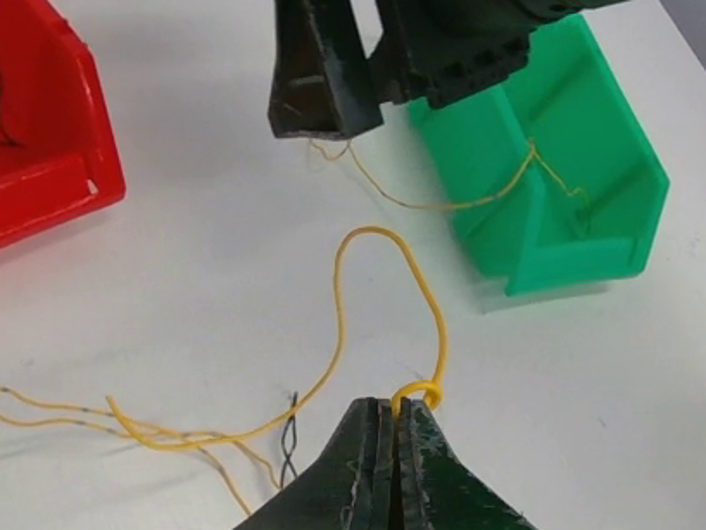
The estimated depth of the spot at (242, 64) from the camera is 48 centimetres.
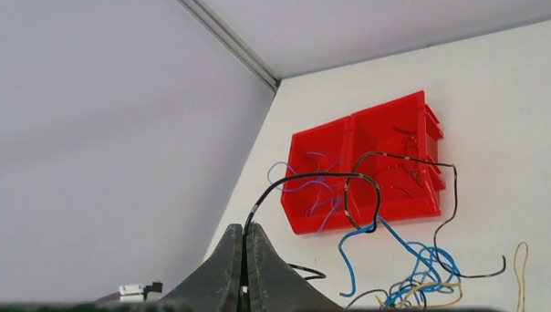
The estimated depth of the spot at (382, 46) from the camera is 81 centimetres.
